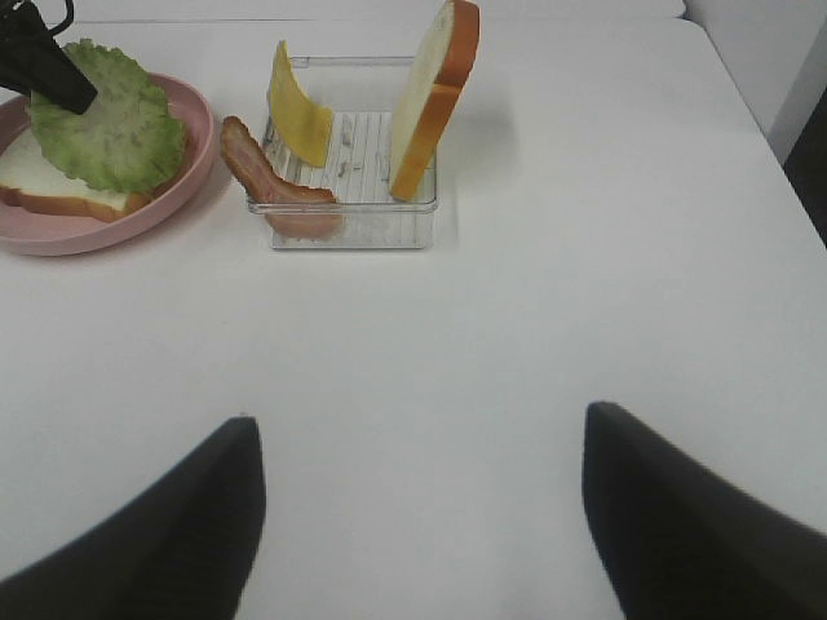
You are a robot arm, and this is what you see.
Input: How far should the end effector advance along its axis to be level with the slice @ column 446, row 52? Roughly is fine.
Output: About 13 in.
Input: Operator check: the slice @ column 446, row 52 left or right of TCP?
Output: Right.
